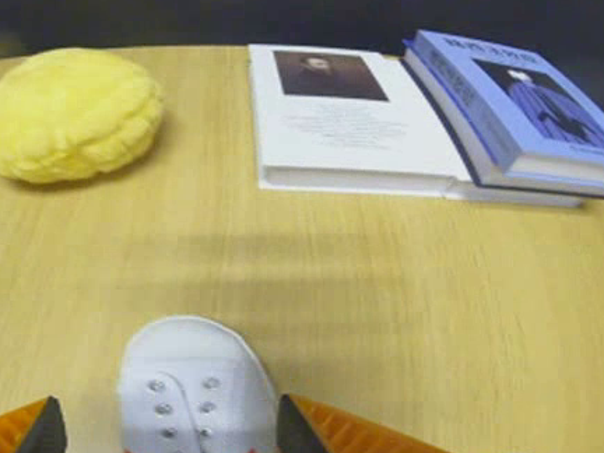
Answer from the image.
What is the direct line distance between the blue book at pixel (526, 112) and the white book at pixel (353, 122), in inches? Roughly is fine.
7 in.
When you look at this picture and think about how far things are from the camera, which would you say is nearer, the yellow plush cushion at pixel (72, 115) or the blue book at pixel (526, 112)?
The yellow plush cushion.
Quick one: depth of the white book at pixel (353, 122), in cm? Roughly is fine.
41 cm.
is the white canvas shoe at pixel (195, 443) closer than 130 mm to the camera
No.
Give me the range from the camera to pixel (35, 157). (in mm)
287 mm.
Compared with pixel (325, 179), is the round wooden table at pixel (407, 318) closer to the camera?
Yes.
